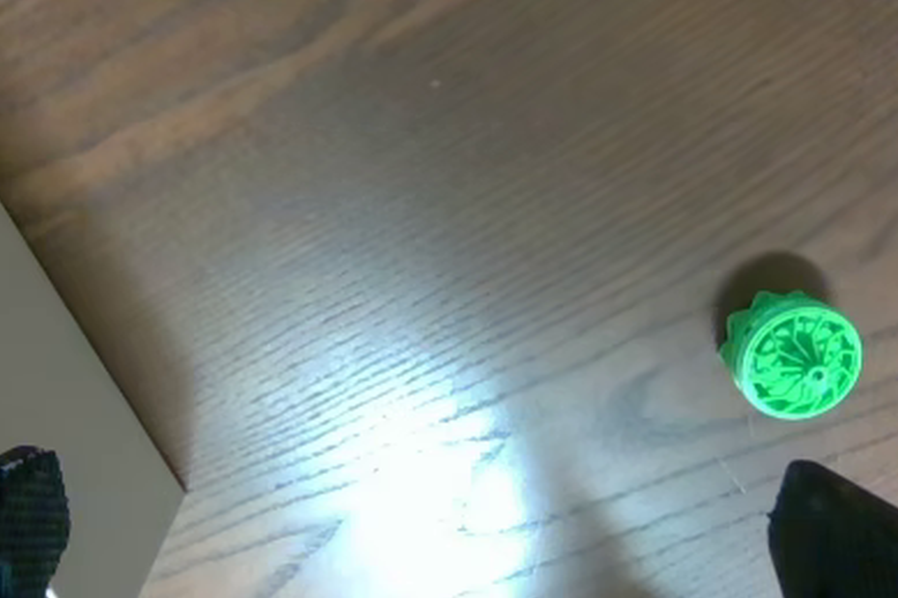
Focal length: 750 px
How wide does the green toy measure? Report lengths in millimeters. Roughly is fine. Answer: 51
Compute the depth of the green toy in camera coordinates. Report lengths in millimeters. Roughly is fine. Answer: 309
